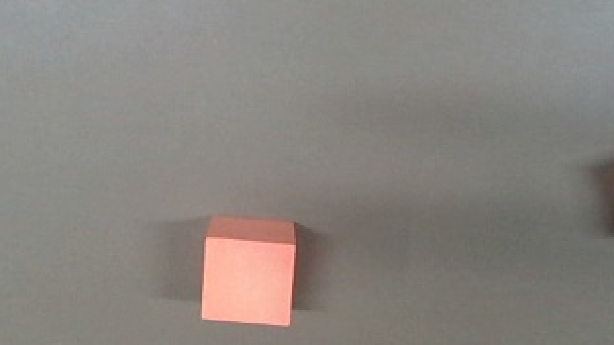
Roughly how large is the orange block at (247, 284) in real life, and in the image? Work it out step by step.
Physical span ≈ 7.5 cm
Edges: (245, 321), (252, 218)
Span in the image = √((252 − 245)² + (321 − 218)²) = 103 px
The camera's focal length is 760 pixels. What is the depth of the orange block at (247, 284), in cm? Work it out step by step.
Distance = focal length × physical span ÷ span in the image = 760 × 7.5 ÷ 103 = 55.3 cm
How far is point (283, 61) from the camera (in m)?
0.567
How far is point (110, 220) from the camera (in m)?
0.581
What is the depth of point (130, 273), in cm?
58.7
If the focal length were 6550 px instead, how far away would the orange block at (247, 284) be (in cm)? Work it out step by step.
Distance = focal length × physical span ÷ span in the image = 6550 × 7.5 ÷ 103 = 476.9 cm
